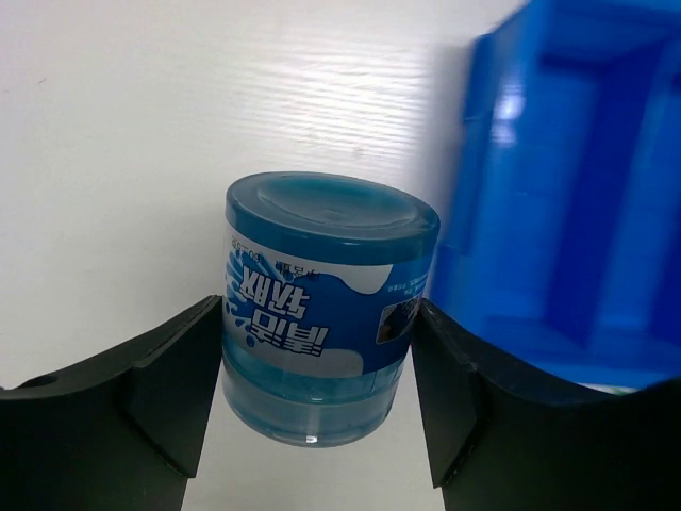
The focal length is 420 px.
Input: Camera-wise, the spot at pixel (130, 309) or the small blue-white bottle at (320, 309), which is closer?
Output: small blue-white bottle at (320, 309)
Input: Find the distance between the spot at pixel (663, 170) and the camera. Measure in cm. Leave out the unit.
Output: 28.2
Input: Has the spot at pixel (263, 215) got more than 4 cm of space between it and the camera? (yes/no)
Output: yes
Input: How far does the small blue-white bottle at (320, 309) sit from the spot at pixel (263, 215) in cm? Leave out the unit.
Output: 2.7
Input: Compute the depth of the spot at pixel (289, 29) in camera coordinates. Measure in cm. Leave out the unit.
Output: 25.9
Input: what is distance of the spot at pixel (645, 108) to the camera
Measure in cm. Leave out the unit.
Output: 23.0
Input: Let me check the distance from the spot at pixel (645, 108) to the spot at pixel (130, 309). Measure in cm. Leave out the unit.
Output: 34.6
